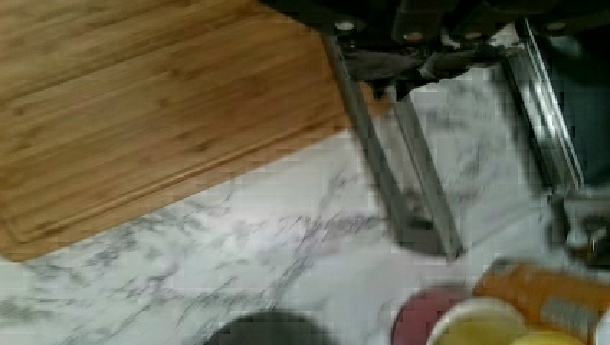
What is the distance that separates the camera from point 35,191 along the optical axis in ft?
1.266

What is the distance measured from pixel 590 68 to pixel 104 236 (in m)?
0.490

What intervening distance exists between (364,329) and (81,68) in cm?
36.6

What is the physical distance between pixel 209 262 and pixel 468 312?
0.776 feet

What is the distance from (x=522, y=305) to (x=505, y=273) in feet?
0.190

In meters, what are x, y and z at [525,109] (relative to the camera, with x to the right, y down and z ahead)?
(0.232, -0.063, 0.483)

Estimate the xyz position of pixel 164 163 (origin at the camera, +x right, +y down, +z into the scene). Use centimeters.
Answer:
(-13.5, -0.5, 40.8)

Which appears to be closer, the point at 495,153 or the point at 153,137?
the point at 153,137

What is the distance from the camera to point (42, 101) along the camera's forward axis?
39.2 centimetres

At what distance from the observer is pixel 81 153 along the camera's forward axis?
395 millimetres

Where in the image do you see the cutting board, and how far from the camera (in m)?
(144, 108), 0.408 m

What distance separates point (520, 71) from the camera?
1.569 feet

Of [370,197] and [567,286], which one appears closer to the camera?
[567,286]

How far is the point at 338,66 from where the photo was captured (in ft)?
1.440

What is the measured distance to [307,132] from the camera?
17.09 inches

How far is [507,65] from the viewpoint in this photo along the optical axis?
1.615 feet

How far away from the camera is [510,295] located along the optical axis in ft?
1.369
